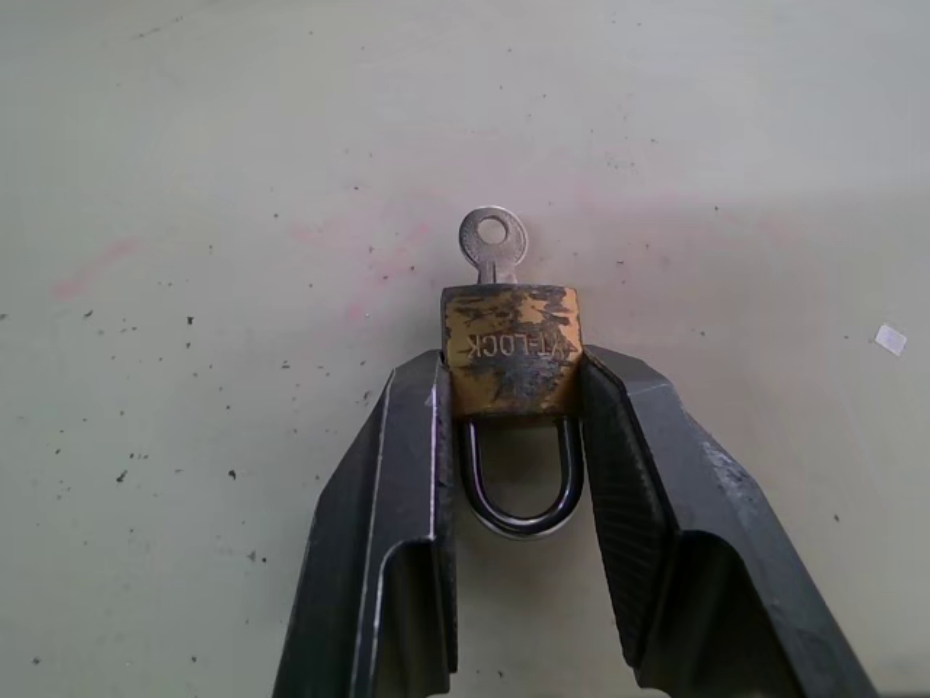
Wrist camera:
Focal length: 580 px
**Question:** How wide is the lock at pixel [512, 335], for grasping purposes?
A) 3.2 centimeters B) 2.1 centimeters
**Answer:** B) 2.1 centimeters

